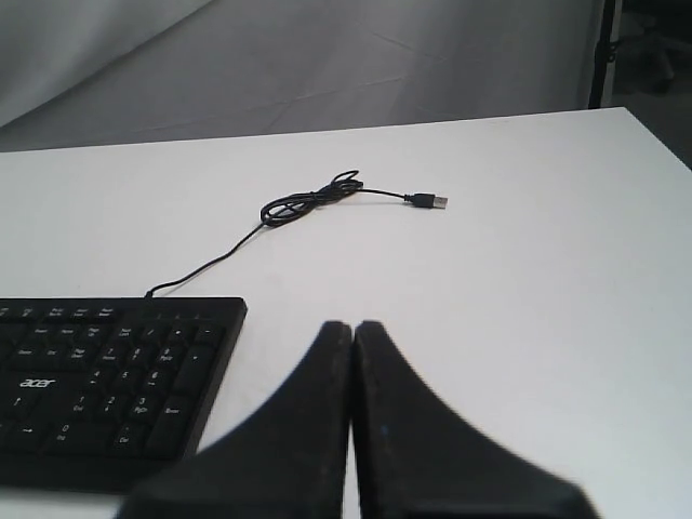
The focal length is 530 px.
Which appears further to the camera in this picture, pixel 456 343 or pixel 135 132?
pixel 135 132

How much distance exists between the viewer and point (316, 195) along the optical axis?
52.7cm

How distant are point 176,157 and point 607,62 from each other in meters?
0.836

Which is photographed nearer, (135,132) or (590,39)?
(590,39)

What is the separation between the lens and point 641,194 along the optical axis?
19.60 inches

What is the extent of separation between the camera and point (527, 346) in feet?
1.166

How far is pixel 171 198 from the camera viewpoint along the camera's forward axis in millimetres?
566

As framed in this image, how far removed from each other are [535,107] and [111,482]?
1.054 meters

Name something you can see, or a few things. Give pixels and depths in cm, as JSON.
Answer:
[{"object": "dark stand", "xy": [599, 55], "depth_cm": 102.8}]

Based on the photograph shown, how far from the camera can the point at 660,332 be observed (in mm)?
356

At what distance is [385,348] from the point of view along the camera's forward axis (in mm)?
100

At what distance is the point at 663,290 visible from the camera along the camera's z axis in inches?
15.32

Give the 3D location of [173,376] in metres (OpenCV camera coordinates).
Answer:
(-0.104, 0.084, 0.325)

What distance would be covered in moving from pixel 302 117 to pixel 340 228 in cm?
71.1

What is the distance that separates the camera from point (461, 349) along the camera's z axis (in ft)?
1.172

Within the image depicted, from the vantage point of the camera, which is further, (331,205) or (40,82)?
(40,82)

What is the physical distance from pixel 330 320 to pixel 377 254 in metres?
0.087

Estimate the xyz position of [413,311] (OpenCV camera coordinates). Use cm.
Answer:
(5.0, 5.4, 39.1)
